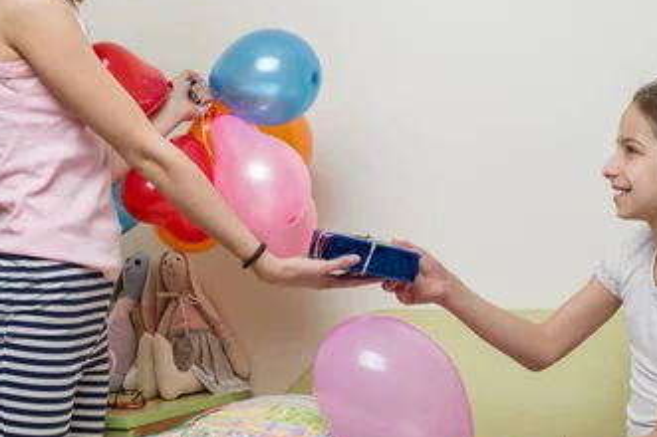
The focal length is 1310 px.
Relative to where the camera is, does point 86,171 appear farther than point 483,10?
No

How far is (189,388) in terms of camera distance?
88.2 inches

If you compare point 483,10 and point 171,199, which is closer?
point 171,199

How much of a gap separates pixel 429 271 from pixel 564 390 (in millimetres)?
439

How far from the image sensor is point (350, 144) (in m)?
2.38

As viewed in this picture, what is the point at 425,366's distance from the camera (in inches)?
66.7

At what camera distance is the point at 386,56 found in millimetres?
2361

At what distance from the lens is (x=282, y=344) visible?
241 cm

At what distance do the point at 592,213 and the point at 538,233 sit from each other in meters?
0.10

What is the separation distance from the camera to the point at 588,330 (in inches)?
80.2

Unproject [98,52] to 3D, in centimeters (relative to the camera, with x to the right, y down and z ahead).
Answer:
(-34, -24, 191)

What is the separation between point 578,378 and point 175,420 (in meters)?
0.68

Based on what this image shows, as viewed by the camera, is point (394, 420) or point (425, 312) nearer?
point (394, 420)

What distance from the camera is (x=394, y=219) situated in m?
2.35

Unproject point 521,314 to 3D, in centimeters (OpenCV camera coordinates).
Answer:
(33, 16, 224)

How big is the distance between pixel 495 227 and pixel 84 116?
2.92 ft

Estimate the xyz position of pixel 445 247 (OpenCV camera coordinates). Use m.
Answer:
(0.21, 0.05, 2.32)

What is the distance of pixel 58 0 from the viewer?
1642mm

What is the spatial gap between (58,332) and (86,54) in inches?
13.8

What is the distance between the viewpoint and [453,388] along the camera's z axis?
5.57 feet

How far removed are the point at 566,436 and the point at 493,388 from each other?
0.15 meters
